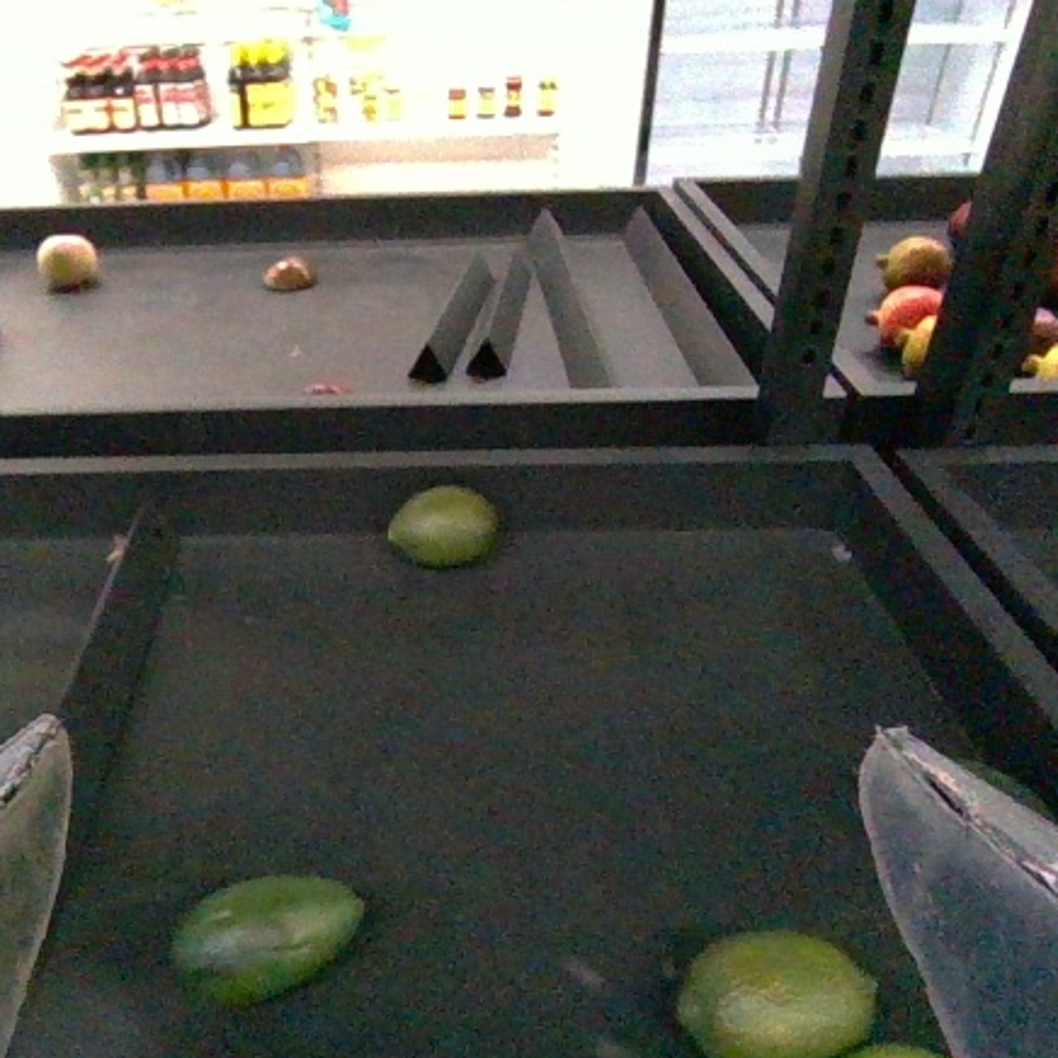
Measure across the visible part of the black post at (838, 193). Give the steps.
Real size: about 5.3 cm
Endpoints: (800, 186), (866, 199)
Size in pixels = sqrt((866 - 800)^2 + (199 - 186)^2) = 67 px
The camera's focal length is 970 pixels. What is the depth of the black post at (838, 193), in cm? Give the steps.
Distance from the camera = focal length * real size / size in pixels = 970 * 5.3 / 67 = 76.7 cm
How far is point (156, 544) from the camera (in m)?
0.819
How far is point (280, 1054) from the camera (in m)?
0.479
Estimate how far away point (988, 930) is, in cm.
8.1
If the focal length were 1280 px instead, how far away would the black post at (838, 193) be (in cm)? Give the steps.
Distance from the camera = focal length * real size / size in pixels = 1280 * 5.3 / 67 = 101.3 cm
